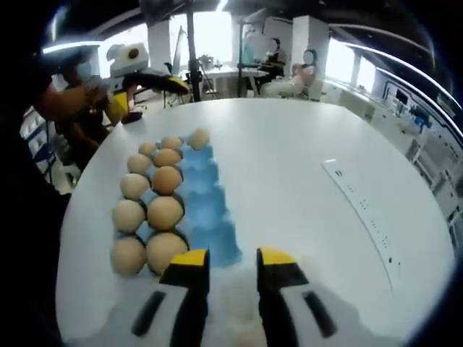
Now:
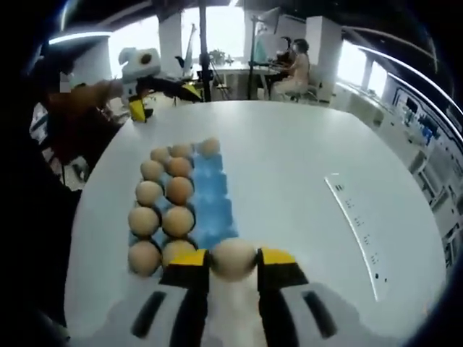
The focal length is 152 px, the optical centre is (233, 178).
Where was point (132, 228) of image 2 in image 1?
[116, 224]
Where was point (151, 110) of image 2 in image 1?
[140, 113]
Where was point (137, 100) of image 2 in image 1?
[121, 93]
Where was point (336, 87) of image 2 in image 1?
[325, 85]
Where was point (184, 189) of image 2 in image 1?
[171, 178]
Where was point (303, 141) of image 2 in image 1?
[296, 132]
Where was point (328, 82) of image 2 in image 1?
[318, 81]
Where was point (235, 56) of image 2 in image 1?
[223, 61]
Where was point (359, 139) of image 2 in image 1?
[352, 129]
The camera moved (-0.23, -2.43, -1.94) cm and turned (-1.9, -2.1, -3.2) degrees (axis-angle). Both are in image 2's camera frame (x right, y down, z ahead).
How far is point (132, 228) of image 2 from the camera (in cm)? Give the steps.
Match in image 1: (116, 224)
Lens distortion: too large to triangulate
Depth ≈ 15.3 cm
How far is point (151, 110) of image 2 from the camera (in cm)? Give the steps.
Match in image 1: (140, 113)
Lens distortion: too large to triangulate
Depth ≈ 48.7 cm
